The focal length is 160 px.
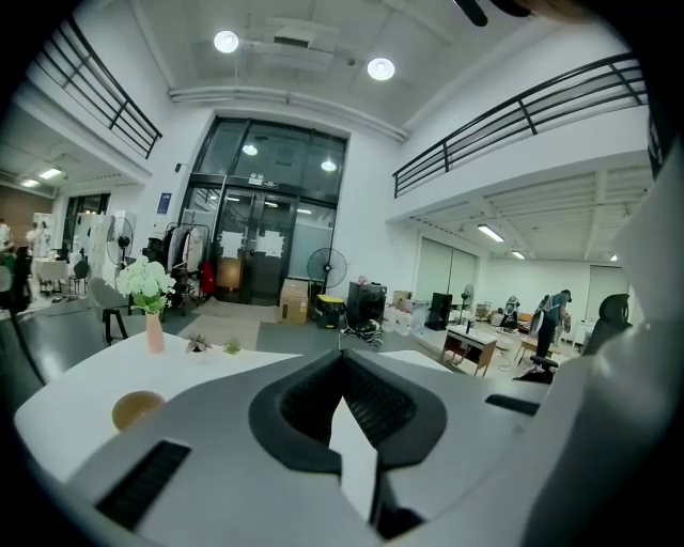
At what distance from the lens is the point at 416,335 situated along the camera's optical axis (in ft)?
11.488

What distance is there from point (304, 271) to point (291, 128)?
3850mm

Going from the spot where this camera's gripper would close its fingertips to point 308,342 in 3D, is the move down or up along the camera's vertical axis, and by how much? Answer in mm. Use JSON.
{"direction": "down", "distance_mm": 1010}

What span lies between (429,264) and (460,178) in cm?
310.1

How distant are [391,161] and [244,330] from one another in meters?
5.244

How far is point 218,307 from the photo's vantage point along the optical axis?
9.275ft

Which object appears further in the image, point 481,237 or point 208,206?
point 481,237

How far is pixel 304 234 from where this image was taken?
3704 millimetres

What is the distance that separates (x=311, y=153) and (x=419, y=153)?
2687 mm

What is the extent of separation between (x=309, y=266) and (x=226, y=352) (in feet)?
10.674

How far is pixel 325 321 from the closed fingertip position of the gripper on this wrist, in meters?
2.868

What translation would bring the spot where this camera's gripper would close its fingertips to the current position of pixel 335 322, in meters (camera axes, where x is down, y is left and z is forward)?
(0.888, 0.100, 2.796)

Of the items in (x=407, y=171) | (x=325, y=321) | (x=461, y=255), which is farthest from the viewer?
(x=461, y=255)

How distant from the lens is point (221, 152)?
2955 millimetres

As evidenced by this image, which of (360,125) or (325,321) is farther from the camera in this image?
(360,125)

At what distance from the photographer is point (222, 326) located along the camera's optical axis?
2.140 metres

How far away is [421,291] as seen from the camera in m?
4.638

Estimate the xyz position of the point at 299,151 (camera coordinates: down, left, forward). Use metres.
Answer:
(-3.068, 1.027, 3.543)

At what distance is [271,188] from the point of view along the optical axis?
3.310 meters

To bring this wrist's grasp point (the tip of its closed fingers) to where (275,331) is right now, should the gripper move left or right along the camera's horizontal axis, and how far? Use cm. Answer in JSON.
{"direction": "left", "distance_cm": 104.2}

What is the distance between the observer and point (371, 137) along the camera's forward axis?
3.732 metres

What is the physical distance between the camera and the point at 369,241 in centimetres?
390.7

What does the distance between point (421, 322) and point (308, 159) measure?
514.6cm

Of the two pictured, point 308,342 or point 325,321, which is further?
point 325,321

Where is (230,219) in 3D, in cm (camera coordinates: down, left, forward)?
(-115.4, 245.3, 315.1)

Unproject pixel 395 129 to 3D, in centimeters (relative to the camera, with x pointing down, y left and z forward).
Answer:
(-383.1, -151.2, 345.1)

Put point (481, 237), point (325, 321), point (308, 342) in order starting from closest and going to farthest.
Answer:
point (308, 342)
point (325, 321)
point (481, 237)
